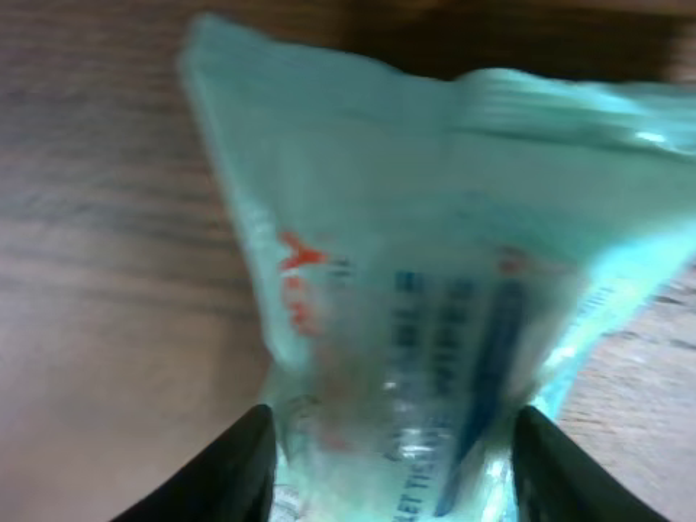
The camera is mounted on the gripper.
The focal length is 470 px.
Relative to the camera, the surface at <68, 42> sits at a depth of 0.088 meters.
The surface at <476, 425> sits 0.089 meters from the camera.
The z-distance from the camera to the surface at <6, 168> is 0.105 meters.
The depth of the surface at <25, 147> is 0.101 meters.
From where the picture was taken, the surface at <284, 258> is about 0.089 meters away.
